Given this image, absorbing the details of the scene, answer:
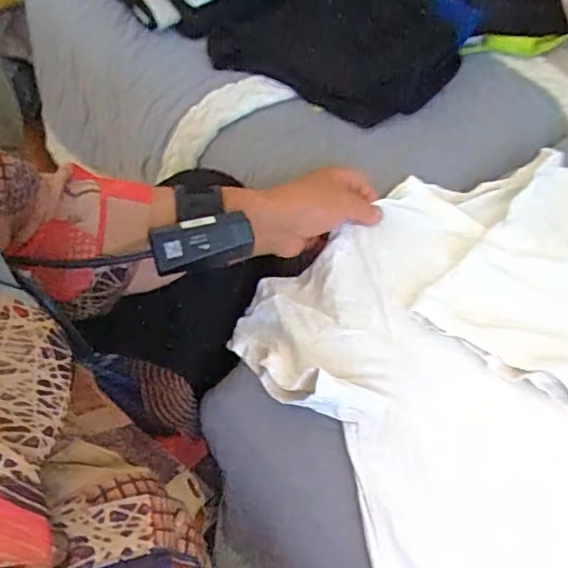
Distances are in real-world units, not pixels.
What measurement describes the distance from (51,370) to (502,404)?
0.982ft

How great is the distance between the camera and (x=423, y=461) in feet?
1.250

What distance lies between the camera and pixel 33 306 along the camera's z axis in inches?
11.34

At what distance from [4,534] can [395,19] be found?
0.680 m

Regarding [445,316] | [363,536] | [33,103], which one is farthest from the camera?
[33,103]

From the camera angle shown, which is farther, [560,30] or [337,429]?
[560,30]

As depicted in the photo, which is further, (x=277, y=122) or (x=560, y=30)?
(x=560, y=30)

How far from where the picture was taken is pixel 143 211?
0.425m

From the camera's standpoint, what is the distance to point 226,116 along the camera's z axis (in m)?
0.639

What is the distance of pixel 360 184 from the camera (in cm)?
52.0

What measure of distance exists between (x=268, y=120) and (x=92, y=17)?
347 millimetres

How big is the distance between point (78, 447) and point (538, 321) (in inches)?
13.13

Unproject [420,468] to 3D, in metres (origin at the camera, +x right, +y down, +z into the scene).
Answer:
(0.091, 0.123, 0.379)

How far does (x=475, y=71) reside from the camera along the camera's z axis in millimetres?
667

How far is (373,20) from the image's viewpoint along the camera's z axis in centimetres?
69.9

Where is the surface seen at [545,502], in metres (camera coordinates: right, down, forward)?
(0.172, 0.143, 0.370)

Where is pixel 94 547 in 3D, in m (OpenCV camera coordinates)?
(-0.081, 0.113, 0.248)

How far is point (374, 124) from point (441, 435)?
0.349 meters

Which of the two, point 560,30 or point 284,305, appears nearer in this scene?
point 284,305

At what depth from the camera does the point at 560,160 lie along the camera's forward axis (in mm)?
551

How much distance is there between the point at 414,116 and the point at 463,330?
28.3 centimetres

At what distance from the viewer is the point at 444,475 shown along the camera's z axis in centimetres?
37.8

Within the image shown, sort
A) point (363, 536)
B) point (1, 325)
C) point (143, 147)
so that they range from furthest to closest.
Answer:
point (143, 147) → point (363, 536) → point (1, 325)
